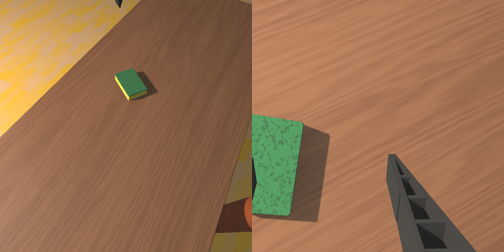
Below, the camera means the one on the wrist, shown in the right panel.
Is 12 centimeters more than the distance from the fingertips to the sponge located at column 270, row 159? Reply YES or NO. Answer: NO
